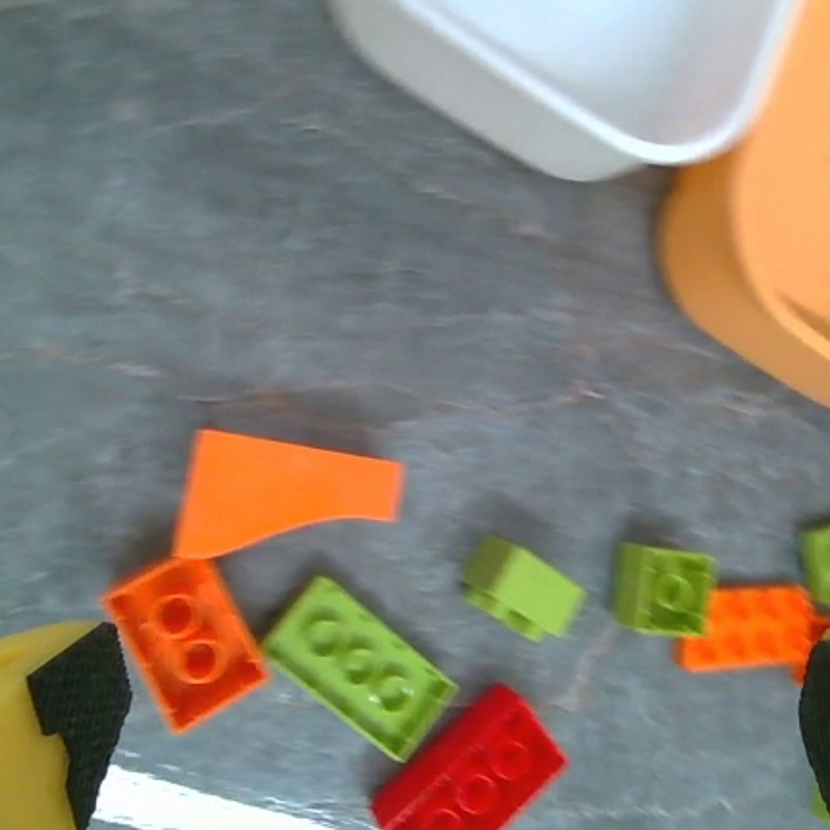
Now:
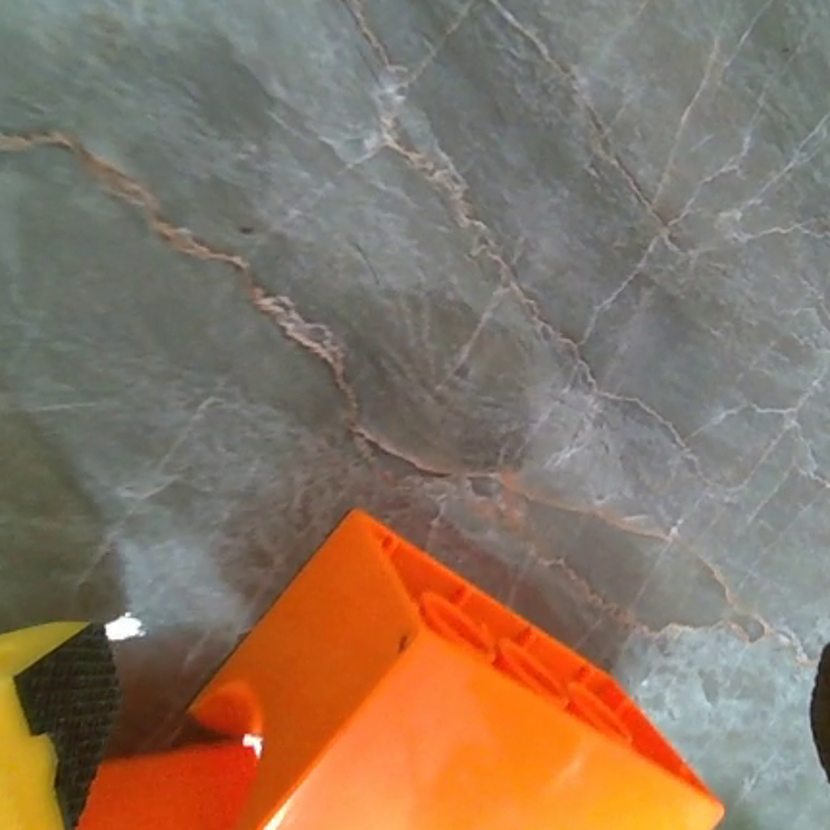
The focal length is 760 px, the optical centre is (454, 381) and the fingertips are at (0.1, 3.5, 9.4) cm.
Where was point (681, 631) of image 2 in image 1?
[401, 424]
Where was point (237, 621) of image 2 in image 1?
[175, 496]
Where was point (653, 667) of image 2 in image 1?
[397, 447]
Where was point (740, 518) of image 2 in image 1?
[396, 359]
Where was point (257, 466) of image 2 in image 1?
[150, 428]
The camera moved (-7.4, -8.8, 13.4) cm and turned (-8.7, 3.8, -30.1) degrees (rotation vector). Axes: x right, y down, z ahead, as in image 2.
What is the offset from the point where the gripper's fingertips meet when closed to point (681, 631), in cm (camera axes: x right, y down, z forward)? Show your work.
In image 1: (401, 424)
Lens distortion: small
Corrected for the turn = (401, 424) rotated by (8.7, -3.8, 30.1) degrees = (367, 267)
Disparity in y = 267 - 631 = -364 px
Pixels from centre = 267 - 381 = -114 px
Depth = (focal length × move down - pixels from centre × move ahead) / disparity = (760 × (-8.8) - (-114) × 13.4) / (-364) = (-6688 - (-1527.6)) / (-364) = -5160.4 / (-364) = 14.2 cm
Right of the camera = (x - centre x) × depth / focal length = (681 - 454) × 14.2 / 760 = 4.2 cm
Down from the camera = (y - centre y) × depth / focal length = (631 - 381) × 14.2 / 760 = 4.7 cm
From the fingertips = (right, down, depth) - fingertips = (4.2, 4.7, 14.2) - (0.1, 3.5, 9.4) = (4.1, 1.2, 4.8) cm
Is that point where the fingertips would close? no
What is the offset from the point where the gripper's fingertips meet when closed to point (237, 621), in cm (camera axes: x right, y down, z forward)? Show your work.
In image 1: (175, 496)
Lens distortion: small
Corrected for the turn = (175, 496) rotated by (8.7, -3.8, 30.1) degrees = (126, 213)
Disparity in y = 213 - 621 = -408 px
Pixels from centre = 213 - 381 = -168 px
Depth = (focal length × move down - pixels from centre × move ahead) / disparity = (760 × (-8.8) - (-168) × 13.4) / (-408) = (-6688 - (-2251.2)) / (-408) = -4436.8 / (-408) = 10.9 cm
Right of the camera = (x - centre x) × depth / focal length = (237 - 454) × 10.9 / 760 = -3.1 cm
Down from the camera = (y - centre y) × depth / focal length = (621 - 381) × 10.9 / 760 = 3.4 cm
From the fingertips = (right, down, depth) - fingertips = (-3.1, 3.4, 10.9) - (0.1, 3.5, 9.4) = (-3.2, -0.1, 1.5) cm
Is that point where the fingertips would close? maybe
